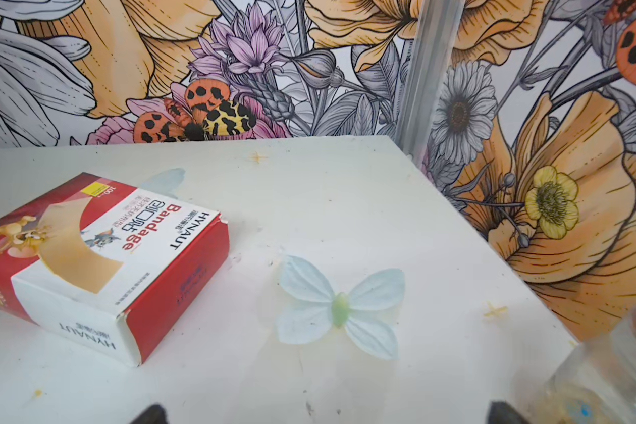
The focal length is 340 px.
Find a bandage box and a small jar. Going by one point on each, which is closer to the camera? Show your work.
Bandage box: pixel (98, 262), depth ~ 21.0 cm
Small jar: pixel (630, 401), depth ~ 14.0 cm
Compare the depths: 14.0 < 21.0
Answer: small jar
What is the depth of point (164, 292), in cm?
21.0
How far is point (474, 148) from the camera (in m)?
0.422
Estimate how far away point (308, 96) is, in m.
0.467
